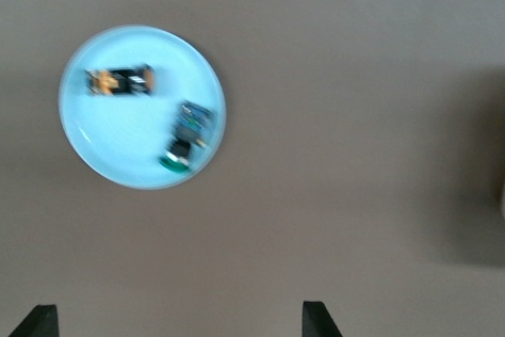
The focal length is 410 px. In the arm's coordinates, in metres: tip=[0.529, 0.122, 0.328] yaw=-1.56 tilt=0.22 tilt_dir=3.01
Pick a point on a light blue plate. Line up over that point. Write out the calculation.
Light blue plate: pixel (118, 133)
Where the gripper would land: (208, 123)
Error right in the image ≈ -0.108 m
Error up in the image ≈ -0.013 m
Image right, in the arm's axes = (cos(yaw), sin(yaw)) = (cos(-1.56), sin(-1.56)) = (0.011, -1.000)
Image up, in the arm's axes = (-sin(yaw), cos(yaw)) = (1.000, 0.011)
Move = error right · image right + error up · image up = -0.108 · (0.011, -1.000) + (-0.013) · (1.000, 0.011) = (-0.014, 0.108) m
Goal = tip + move = (0.529, 0.122) + (-0.014, 0.108) = (0.515, 0.230) m
Length of the move = √((-0.014)² + 0.108²) = 0.109 m
Already lined up (within 0.02 m)? 0.109 ≥ 0.02, so no
